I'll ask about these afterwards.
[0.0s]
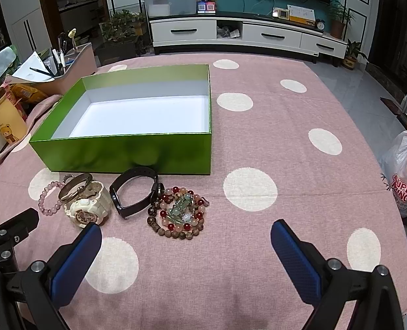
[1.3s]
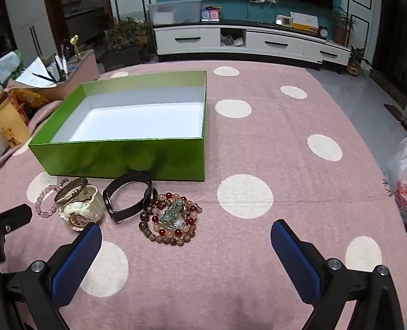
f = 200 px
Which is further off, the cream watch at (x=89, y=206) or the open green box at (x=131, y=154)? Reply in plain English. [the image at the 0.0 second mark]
Depth comparison of the cream watch at (x=89, y=206) and the open green box at (x=131, y=154): the farther is the open green box.
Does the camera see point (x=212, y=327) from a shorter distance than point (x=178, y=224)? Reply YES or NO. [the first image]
YES
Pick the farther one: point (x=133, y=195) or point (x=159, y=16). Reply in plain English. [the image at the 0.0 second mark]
Between point (x=133, y=195) and point (x=159, y=16), the more distant from the lens is point (x=159, y=16).
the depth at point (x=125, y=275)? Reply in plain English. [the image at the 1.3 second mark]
In camera coordinates, point (x=125, y=275) has a depth of 7.2 in.
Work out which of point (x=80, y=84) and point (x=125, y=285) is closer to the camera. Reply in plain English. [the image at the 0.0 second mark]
The nearer to the camera, of point (x=80, y=84) and point (x=125, y=285), is point (x=125, y=285).
